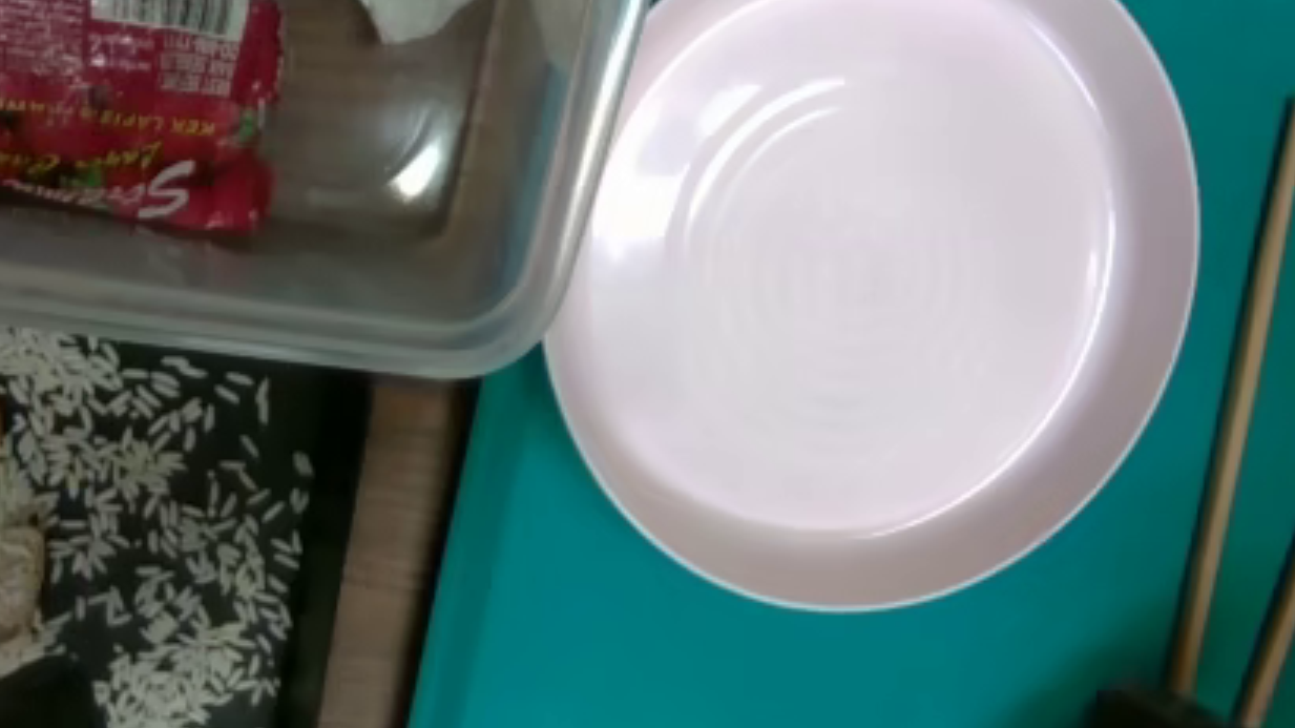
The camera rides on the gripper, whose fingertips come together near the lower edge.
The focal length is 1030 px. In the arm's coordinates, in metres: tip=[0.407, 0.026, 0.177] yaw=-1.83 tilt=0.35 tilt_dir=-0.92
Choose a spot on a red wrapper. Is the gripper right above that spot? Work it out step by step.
Red wrapper: pixel (64, 70)
Spot straight below the gripper: (442, 362)
Error right in the image: about -0.083 m
Error up in the image: about 0.071 m
Image right, in the arm's axes = (cos(yaw), sin(yaw)) = (cos(-1.83), sin(-1.83)) = (-0.256, -0.967)
Image up, in the arm's axes = (-sin(yaw), cos(yaw)) = (0.967, -0.256)
Move = error right * image right + error up * image up = -0.083 * (-0.256, -0.967) + 0.071 * (0.967, -0.256) = (0.090, 0.062) m
Target = tip + move = (0.407, 0.026) + (0.090, 0.062) = (0.497, 0.088) m
Distance to move = sqrt(0.090^2 + 0.062^2) = 0.109 m
Lined up (within 0.02 m)? 0.109 >= 0.02, so no
